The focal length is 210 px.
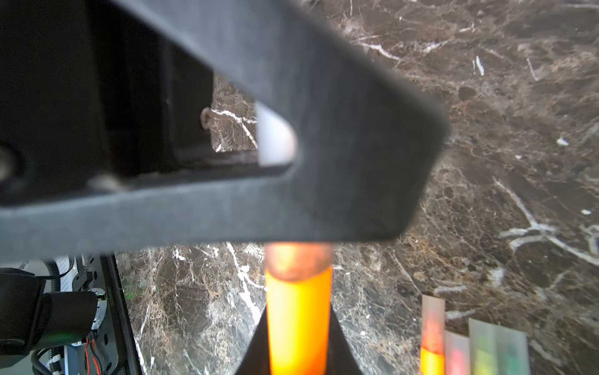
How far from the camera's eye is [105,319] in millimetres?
301

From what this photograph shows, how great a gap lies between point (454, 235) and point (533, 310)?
0.06 m

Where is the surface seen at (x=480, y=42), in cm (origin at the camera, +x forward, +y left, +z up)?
(23.5, -20.6, 15.1)

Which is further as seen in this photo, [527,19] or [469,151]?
[527,19]

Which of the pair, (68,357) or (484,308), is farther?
(68,357)

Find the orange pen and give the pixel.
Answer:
[298,302]

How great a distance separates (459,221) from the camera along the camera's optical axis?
0.19 metres

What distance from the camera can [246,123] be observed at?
346 millimetres

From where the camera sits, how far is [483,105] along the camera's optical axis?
0.21 m

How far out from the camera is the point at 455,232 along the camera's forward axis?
0.604 feet

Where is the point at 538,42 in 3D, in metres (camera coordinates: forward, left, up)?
(0.211, -0.243, 0.135)

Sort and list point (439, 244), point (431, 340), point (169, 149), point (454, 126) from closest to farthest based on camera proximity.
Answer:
point (169, 149) → point (431, 340) → point (439, 244) → point (454, 126)

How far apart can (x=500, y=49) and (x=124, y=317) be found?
57.0 cm

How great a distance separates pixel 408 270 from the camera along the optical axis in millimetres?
188

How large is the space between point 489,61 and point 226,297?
0.38 metres

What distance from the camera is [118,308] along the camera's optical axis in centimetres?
31.2

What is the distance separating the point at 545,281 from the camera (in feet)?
0.50

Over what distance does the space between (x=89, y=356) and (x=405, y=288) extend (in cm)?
41.4
